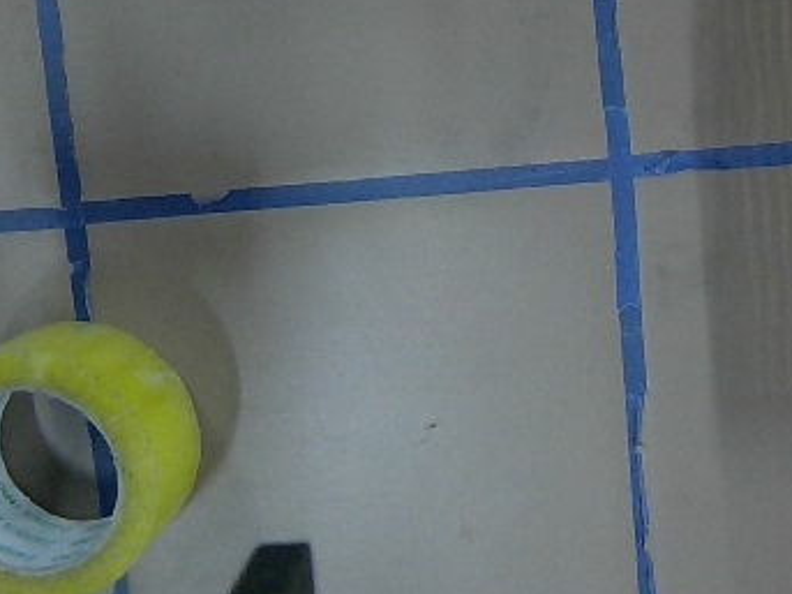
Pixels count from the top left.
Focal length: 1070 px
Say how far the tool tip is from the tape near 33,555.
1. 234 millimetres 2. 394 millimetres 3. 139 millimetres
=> 2. 394 millimetres
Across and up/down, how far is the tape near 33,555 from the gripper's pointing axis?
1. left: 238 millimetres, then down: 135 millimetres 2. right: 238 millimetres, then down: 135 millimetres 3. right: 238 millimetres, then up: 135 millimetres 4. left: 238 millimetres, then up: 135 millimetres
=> 1. left: 238 millimetres, then down: 135 millimetres
